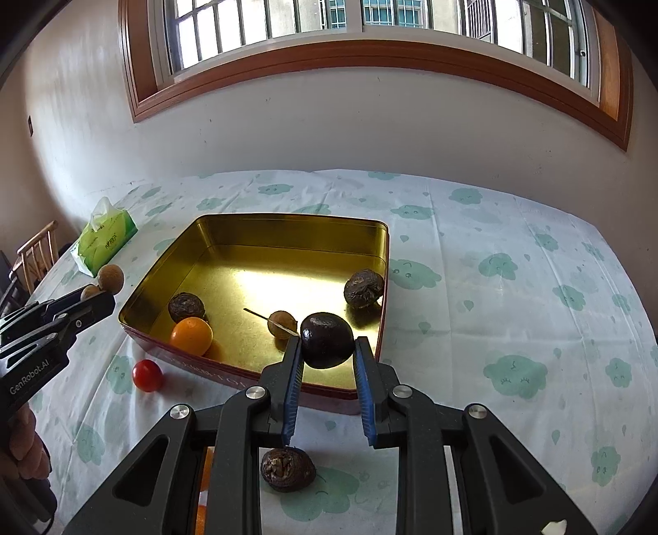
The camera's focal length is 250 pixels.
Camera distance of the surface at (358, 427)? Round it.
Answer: 16 centimetres.
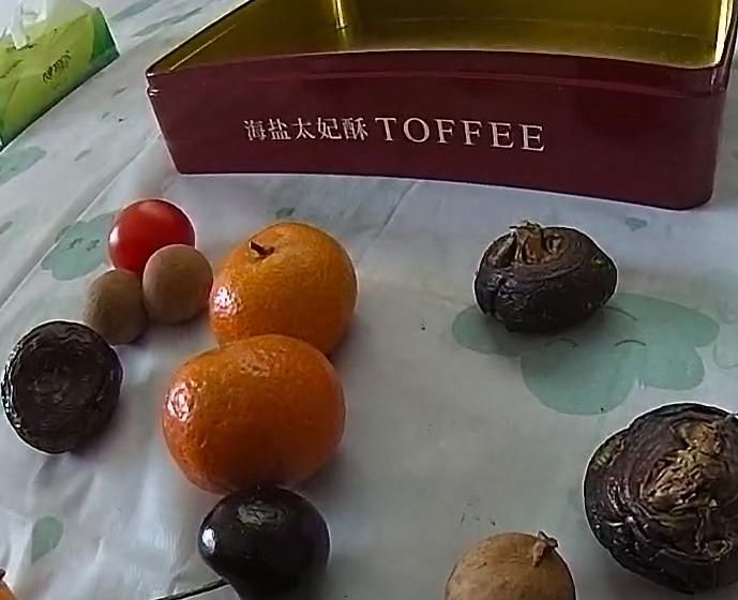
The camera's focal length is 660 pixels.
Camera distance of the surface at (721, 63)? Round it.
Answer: 17 centimetres.
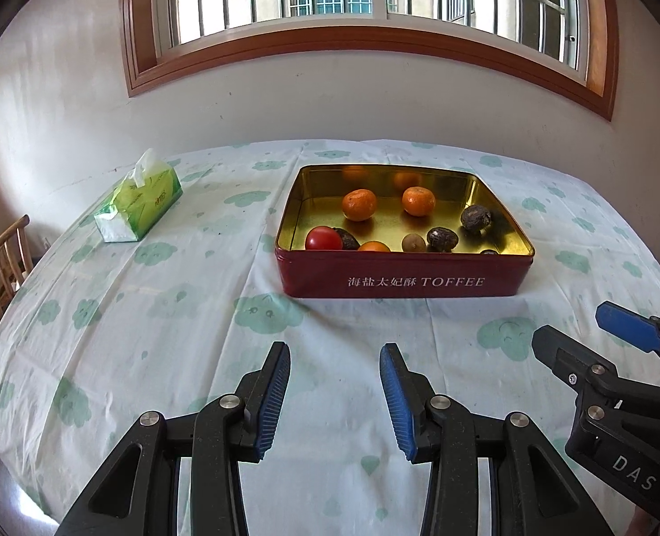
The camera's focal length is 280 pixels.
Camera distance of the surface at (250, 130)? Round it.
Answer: 68 centimetres.
